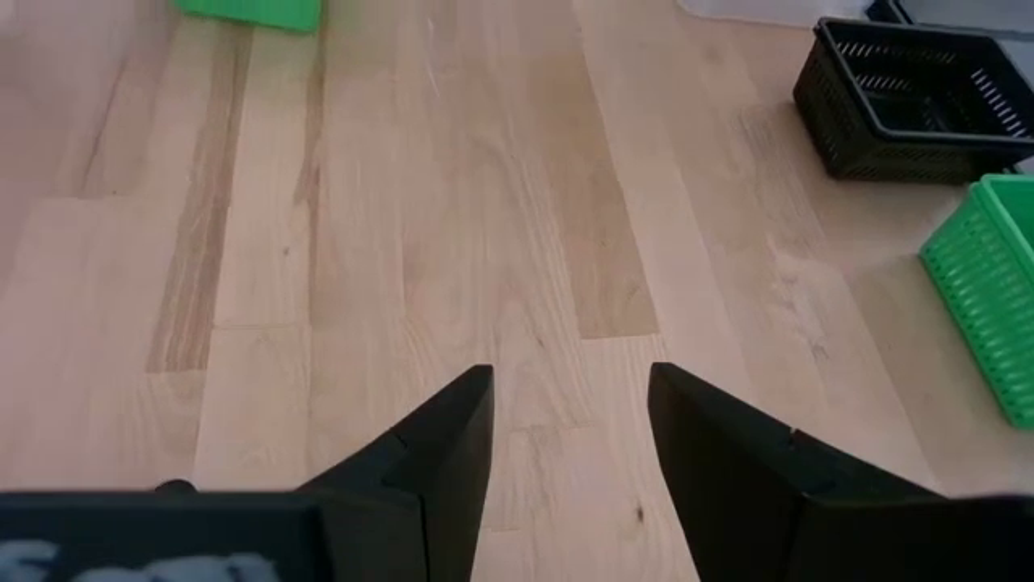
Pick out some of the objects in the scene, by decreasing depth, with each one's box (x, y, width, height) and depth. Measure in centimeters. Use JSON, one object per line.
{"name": "black plastic basket", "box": [793, 19, 241, 164], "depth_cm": 41.7}
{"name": "green plastic basket", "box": [921, 175, 113, 253], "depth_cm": 31.0}

